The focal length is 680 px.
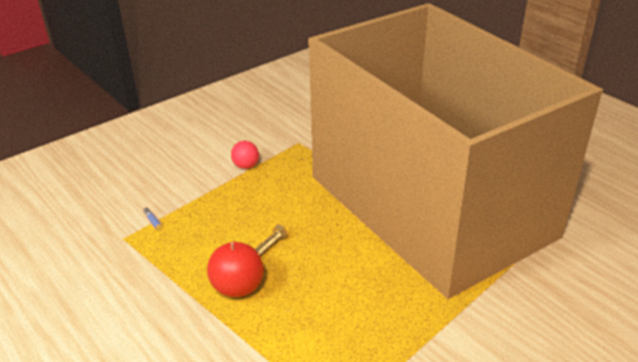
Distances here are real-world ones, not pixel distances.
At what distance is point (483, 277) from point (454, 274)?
0.197 feet

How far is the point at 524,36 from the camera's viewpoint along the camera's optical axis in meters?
2.412

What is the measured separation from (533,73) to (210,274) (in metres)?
0.458

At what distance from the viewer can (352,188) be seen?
0.923 meters

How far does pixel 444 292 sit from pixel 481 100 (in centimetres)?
27.9

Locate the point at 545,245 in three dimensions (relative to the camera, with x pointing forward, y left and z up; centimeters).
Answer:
(88.1, -29.4, -8.4)

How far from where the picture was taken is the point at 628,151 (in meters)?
1.058

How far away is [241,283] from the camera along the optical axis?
0.787 meters

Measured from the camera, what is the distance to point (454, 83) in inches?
38.16

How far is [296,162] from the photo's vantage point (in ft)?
3.434

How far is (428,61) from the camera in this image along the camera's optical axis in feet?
3.289

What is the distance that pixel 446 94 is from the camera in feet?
3.253

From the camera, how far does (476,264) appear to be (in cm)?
80.6

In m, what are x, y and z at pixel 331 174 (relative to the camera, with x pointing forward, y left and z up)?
(0.961, -0.018, 0.009)

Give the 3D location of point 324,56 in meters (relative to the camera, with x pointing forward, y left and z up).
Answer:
(0.866, -0.008, 0.156)

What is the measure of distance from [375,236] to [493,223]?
0.178 metres
